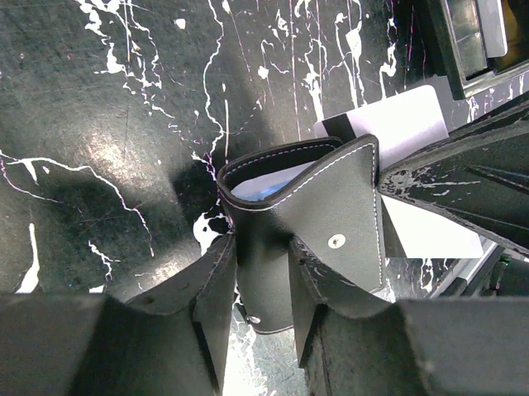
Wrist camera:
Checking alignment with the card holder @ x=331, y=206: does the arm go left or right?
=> right
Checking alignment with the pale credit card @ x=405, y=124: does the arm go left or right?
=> right
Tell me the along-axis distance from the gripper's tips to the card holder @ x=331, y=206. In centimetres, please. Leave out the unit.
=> 1.0
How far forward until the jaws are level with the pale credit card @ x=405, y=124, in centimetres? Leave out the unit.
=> 2.6
